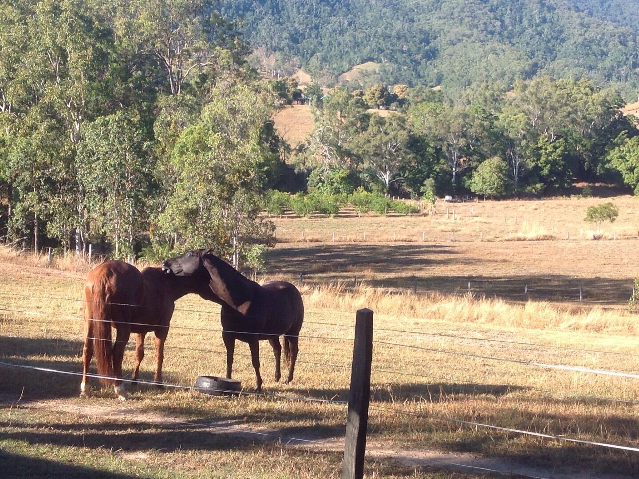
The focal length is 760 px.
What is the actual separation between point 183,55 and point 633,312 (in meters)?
34.4

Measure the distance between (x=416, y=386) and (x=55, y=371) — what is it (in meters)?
4.82

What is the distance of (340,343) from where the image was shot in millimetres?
14719

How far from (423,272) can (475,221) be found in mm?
29909

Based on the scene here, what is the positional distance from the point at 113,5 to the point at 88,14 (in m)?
11.7

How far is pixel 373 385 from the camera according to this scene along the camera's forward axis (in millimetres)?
10578

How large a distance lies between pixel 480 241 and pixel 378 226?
36.5 feet

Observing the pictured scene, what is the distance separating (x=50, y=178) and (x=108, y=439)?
2718 centimetres

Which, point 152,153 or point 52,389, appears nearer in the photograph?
point 52,389

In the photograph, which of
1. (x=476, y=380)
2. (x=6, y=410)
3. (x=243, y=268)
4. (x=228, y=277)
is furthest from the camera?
(x=243, y=268)

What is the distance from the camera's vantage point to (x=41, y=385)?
30.4 feet

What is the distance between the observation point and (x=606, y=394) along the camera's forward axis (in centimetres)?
1080

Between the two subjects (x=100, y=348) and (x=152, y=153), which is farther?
(x=152, y=153)

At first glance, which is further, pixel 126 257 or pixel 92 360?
pixel 126 257

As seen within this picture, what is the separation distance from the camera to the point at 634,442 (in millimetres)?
7648

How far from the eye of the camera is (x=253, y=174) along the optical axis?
2778 centimetres

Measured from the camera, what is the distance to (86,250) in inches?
1346

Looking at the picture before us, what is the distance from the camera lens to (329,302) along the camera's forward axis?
22406mm

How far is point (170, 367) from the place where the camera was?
10.8m

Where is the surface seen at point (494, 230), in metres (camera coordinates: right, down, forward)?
(14.34, -0.71, 62.41)

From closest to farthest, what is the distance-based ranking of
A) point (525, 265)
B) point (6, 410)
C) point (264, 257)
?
1. point (6, 410)
2. point (264, 257)
3. point (525, 265)

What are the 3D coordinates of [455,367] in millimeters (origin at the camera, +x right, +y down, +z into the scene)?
(2333, 2196, 13109)

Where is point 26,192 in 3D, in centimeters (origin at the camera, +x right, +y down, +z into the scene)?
(-1238, -198, 3222)
